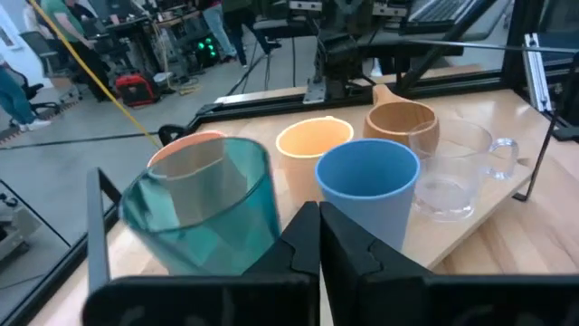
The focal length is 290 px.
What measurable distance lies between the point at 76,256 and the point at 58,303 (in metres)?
0.07

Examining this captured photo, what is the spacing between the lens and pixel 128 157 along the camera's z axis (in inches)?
106.87

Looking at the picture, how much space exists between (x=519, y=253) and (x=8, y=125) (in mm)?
5736

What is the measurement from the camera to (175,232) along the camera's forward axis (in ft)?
0.46

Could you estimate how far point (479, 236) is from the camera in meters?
0.33

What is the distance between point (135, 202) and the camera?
17.5 cm

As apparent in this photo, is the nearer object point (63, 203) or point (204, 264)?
point (204, 264)

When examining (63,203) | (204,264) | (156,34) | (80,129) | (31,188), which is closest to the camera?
(204,264)

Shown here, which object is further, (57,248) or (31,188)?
(31,188)

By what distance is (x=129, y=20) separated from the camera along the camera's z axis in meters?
3.73

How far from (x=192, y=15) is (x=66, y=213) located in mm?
3299

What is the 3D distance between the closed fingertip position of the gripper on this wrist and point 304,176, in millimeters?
198

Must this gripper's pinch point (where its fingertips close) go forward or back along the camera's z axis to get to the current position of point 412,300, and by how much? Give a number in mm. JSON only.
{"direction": "back", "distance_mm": 70}

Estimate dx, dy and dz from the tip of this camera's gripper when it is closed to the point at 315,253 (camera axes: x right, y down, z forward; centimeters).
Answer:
(-0.5, 0.1, -4.2)

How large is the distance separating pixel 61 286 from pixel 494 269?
53.0 cm

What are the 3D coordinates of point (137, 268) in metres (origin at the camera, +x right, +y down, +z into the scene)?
(-0.210, 0.139, 0.394)

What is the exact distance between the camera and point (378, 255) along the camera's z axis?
0.07m

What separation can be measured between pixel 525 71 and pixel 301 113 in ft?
1.51

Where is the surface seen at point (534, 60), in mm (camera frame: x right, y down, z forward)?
(446, -194, 534)

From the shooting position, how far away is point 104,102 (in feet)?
14.63

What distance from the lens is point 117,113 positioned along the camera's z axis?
153.22 inches

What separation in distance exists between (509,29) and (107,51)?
14.563 feet

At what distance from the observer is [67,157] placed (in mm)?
2997

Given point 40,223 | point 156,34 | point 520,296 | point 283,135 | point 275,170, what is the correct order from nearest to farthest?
point 520,296
point 283,135
point 275,170
point 40,223
point 156,34

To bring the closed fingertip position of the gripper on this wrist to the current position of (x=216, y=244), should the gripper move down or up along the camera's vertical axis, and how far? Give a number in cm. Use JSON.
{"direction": "down", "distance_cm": 2.1}

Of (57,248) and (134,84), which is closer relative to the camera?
(57,248)

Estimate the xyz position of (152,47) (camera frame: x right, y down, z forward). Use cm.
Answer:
(-200.6, -170.0, 418.2)
